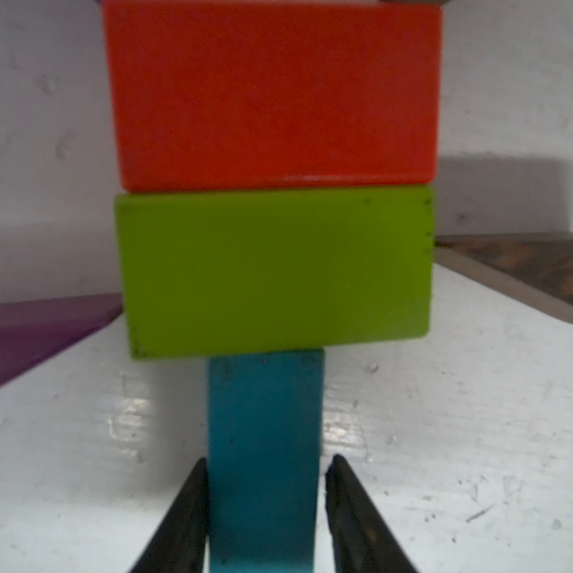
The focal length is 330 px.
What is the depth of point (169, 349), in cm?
6.3
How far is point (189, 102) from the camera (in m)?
0.06
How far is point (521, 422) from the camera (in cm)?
11.0
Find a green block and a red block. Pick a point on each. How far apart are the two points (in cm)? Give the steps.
Green block: pixel (255, 270), depth ≈ 6.2 cm
Red block: pixel (265, 95), depth ≈ 5.7 cm
Offset in the image plane ≈ 2.8 cm
Depth offset = 6.2 − 5.7 = 0.5 cm
Total distance = √(offset in the image plane² + depth offset²) = √(2.8² + 0.5²) = 2.8 cm
